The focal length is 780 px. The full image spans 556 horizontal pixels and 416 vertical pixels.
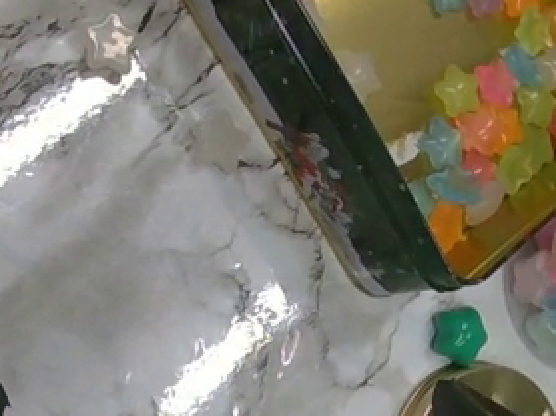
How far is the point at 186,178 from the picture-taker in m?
0.276

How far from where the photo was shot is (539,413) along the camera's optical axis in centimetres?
32.3

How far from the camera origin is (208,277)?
10.77 inches

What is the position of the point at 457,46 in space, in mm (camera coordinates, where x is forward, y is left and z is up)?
(335, -74, 66)

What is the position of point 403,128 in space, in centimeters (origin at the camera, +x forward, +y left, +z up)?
(31.6, -4.9, 3.1)

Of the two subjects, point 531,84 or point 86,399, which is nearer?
point 86,399

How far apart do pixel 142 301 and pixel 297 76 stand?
0.295ft

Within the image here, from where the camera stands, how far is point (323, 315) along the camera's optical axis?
0.294m

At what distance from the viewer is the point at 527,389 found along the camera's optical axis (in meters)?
0.322

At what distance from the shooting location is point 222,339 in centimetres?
27.2

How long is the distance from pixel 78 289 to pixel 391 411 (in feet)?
0.432

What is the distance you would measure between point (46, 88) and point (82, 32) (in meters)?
0.024

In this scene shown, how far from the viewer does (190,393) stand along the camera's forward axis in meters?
0.263

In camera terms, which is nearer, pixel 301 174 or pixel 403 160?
pixel 301 174

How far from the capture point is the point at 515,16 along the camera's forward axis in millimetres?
351

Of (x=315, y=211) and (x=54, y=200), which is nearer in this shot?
(x=54, y=200)

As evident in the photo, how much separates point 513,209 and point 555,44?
90 millimetres

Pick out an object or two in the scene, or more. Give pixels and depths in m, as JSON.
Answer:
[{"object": "gold tin", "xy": [279, 74], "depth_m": 0.265}]
